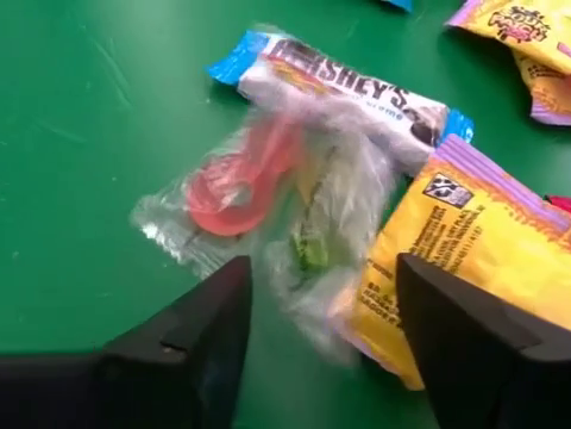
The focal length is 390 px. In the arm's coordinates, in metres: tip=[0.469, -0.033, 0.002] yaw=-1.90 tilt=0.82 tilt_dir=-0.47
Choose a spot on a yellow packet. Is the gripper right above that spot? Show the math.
Yellow packet: at (464, 255)
Spot straight below the gripper: (321, 278)
Gap right in the picture ≈ 0.035 m
Gap up in the picture ≈ 0.003 m
Picture right, in the arm's axes = (cos(yaw), sin(yaw)) = (cos(-1.90), sin(-1.90)) = (-0.323, -0.946)
Picture up, in the arm's axes = (-sin(yaw), cos(yaw)) = (0.946, -0.323)
Move = gap right × picture right + gap up × picture up = 0.035 × (-0.323, -0.946) + 0.003 × (0.946, -0.323) = (-0.008, -0.034) m
Target = tip + move = (0.469, -0.033) + (-0.008, -0.034) = (0.461, -0.067) m
Length of the move = √((-0.008)² + (-0.034)²) = 0.035 m
Lined up (within 0.02 m)? 0.035 ≥ 0.02, so no
